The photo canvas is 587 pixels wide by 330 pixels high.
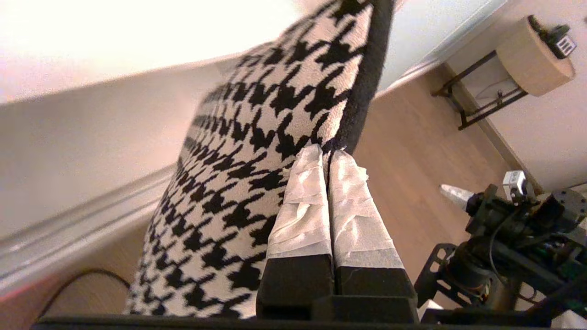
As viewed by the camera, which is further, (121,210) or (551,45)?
(551,45)

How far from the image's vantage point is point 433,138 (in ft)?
5.852

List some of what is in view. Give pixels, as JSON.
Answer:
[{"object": "cushion", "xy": [257, 151]}]

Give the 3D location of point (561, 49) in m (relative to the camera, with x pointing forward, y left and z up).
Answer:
(1.470, -1.335, 0.596)

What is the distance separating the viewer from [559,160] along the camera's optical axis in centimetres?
187.1

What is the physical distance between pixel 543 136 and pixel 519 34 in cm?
76.7

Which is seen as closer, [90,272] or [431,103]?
[90,272]

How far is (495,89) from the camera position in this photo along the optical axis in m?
1.936

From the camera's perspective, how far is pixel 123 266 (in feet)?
2.615

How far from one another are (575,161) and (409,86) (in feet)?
3.629

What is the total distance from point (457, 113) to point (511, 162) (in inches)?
19.17

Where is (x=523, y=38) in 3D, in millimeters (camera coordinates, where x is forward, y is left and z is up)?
(1461, -1140, 650)

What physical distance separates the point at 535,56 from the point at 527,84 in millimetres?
137

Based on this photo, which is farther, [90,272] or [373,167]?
[373,167]

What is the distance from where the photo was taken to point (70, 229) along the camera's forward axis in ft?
2.443

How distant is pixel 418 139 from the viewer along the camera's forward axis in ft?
5.657

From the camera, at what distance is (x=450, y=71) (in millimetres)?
2090

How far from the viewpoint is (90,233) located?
2.505 feet
